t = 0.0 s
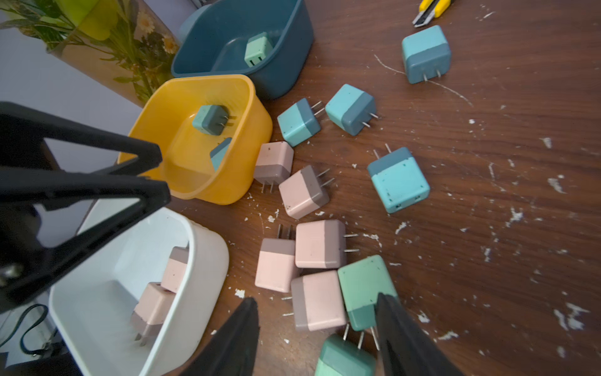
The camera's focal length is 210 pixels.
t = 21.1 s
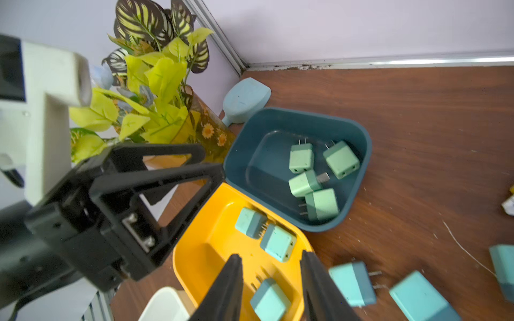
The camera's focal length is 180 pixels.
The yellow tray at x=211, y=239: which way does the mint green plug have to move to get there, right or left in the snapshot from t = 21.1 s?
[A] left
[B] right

A

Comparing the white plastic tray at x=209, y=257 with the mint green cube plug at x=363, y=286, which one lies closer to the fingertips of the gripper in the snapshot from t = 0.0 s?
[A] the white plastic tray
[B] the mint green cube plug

B

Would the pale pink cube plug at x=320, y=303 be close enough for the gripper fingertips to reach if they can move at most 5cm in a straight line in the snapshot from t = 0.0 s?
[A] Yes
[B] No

B

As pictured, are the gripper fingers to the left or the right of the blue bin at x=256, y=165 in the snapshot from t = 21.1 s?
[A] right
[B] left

A

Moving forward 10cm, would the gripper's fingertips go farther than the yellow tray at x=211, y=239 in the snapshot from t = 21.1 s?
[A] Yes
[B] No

B

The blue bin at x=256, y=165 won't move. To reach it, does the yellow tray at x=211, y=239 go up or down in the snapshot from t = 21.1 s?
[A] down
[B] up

B

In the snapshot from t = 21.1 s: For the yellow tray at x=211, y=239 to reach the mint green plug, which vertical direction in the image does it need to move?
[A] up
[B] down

A

